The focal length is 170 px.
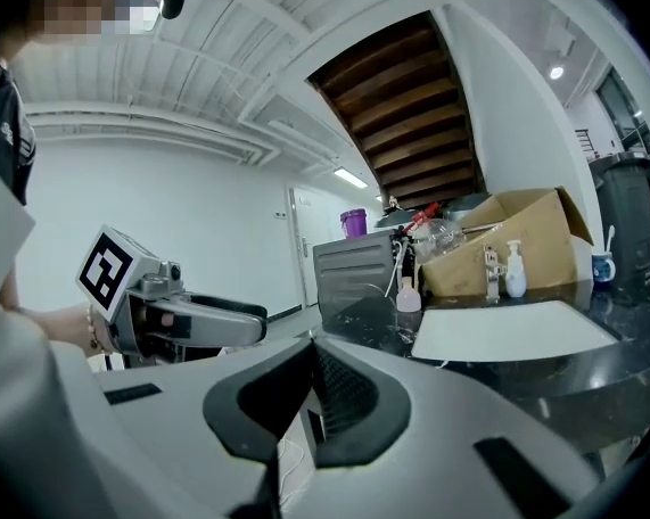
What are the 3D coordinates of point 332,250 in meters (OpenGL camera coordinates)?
(0.047, 0.050, -1.010)

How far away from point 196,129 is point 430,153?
276.4 centimetres

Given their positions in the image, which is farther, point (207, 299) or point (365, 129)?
point (365, 129)

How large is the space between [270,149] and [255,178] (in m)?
0.46

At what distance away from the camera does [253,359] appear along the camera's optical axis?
7.2 cm

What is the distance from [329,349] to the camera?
0.09m

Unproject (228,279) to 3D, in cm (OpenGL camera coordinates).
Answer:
(-113.5, -24.2, -184.6)

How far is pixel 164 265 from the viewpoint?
0.14 metres

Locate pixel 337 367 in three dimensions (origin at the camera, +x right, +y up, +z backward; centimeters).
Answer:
(0.7, -5.4, -7.9)

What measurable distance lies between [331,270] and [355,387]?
3.162 ft

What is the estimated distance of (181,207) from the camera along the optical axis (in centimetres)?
147.3

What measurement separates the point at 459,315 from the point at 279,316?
229.2 cm

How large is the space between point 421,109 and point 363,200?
3.27m

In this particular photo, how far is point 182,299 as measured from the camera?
136 millimetres

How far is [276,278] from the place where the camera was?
7.796ft

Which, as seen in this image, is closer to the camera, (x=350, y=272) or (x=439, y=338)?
(x=439, y=338)

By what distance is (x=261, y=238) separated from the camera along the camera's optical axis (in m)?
2.25

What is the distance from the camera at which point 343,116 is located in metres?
1.56

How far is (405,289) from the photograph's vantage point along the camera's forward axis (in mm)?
525

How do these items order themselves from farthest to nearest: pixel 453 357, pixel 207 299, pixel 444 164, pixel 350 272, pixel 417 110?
pixel 444 164 → pixel 417 110 → pixel 350 272 → pixel 453 357 → pixel 207 299

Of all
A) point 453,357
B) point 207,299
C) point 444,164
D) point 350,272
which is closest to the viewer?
point 207,299

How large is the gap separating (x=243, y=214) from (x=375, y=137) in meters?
1.90

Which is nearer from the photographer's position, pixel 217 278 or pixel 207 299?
pixel 207 299
